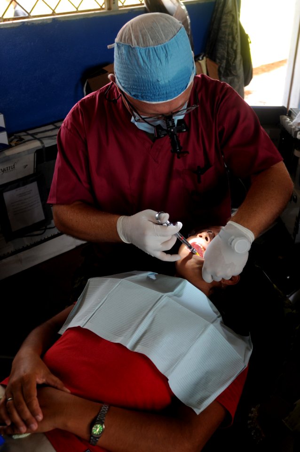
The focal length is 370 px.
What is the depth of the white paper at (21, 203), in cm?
252.5
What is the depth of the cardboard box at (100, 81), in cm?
274.6
